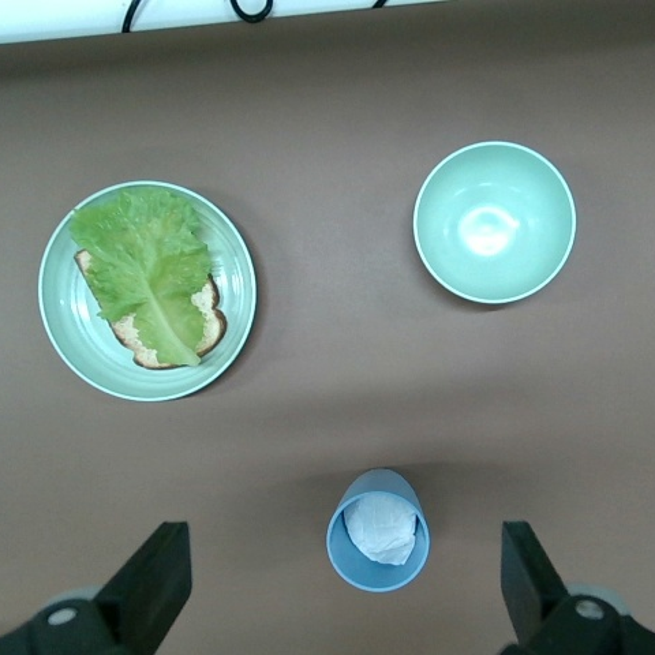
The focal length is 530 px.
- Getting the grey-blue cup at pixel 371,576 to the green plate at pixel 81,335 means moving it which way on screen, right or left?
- left
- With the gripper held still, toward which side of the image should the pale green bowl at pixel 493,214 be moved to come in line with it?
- left
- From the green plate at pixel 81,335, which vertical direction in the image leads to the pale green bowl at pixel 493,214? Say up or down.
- up
